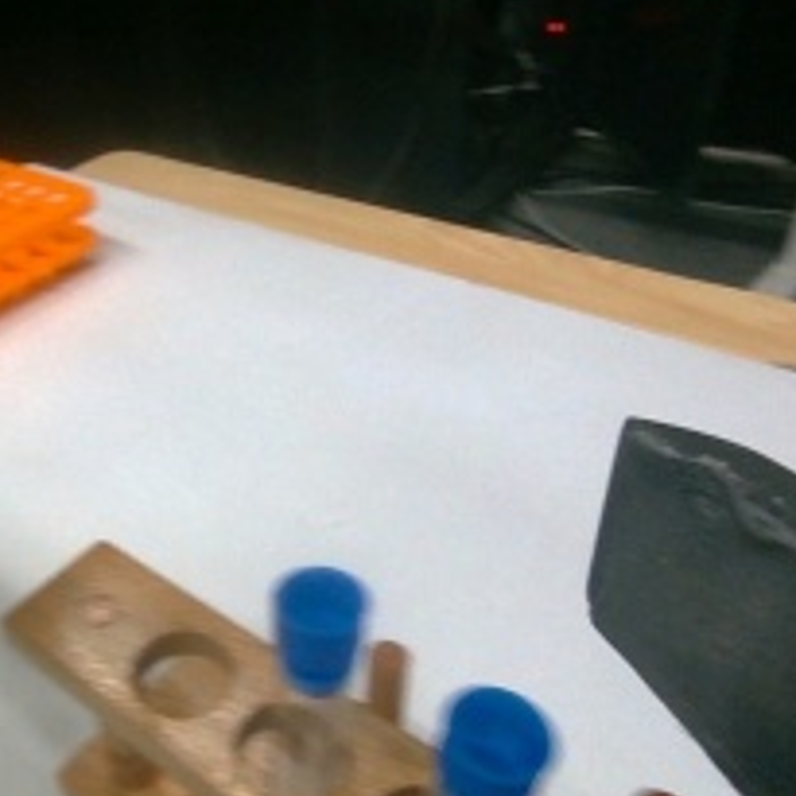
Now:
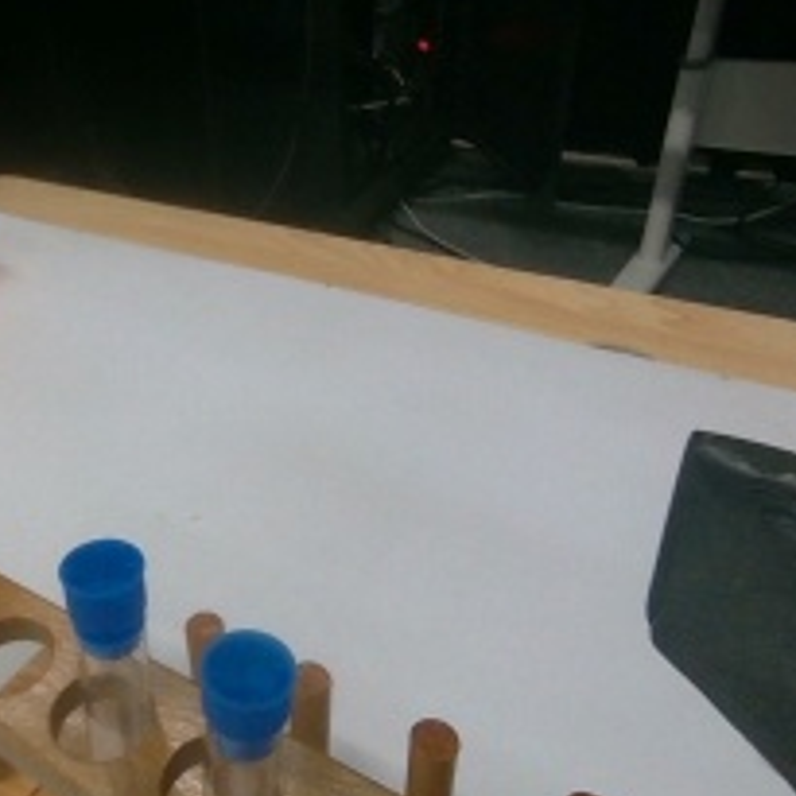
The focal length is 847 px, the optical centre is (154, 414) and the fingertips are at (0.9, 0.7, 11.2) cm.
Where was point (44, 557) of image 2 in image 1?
[191, 560]
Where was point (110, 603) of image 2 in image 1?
[329, 641]
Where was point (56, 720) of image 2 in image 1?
[238, 748]
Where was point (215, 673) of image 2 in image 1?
[454, 731]
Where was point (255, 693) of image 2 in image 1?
[500, 759]
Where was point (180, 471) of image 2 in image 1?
[321, 473]
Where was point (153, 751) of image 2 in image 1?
[349, 795]
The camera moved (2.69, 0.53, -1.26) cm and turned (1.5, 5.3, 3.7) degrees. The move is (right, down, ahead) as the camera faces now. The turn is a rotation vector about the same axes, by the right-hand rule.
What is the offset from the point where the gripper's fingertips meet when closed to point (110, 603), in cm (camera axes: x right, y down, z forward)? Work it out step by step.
In image 1: (329, 641)
Lens distortion: small
Corrected for the turn = (329, 641) rotated by (-1.5, -5.3, -3.7) degrees = (264, 652)
Shift in x = 264 - 110 = 154 px
Pixels from centre = 264 - 154 = 110 px
Depth = (focal length · move right - pixels from centre · move ahead) / shift = (847 · 2.69 - 110 · (-1.26)) / 154 = (2278.43 - (-138.6)) / 154 = 2417.03 / 154 = 15.7 cm
Right of the camera = (x - centre x) · depth / focal length = (110 - 154) · 15.7 / 847 = -0.8 cm
Down from the camera = (y - centre y) · depth / focal length = (603 - 414) · 15.7 / 847 = 3.5 cm
Offset = (right, down, depth) - fingertips = (-0.8, 3.5, 15.7) - (0.9, 0.7, 11.2) = (-1.7, 2.8, 4.5) cm
Between the fingers? no
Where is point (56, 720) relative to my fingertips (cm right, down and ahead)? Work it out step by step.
In image 1: (238, 748)
Lens distortion: small
Corrected for the turn = (238, 748) rotated by (-1.5, -5.3, -3.7) degrees = (182, 768)
Shift in x = 182 - 56 = 126 px
Pixels from centre = 182 - 154 = 28 px
Depth = (focal length · move right - pixels from centre · move ahead) / shift = (847 · 2.69 - 28 · (-1.26)) / 126 = (2278.43 - (-35.28)) / 126 = 2313.71 / 126 = 18.4 cm
Right of the camera = (x - centre x) · depth / focal length = (56 - 154) · 18.4 / 847 = -2.1 cm
Down from the camera = (y - centre y) · depth / focal length = (720 - 414) · 18.4 / 847 = 6.6 cm
Offset = (right, down, depth) - fingertips = (-2.1, 6.6, 18.4) - (0.9, 0.7, 11.2) = (-3.0, 5.9, 7.2) cm
Between the fingers? no
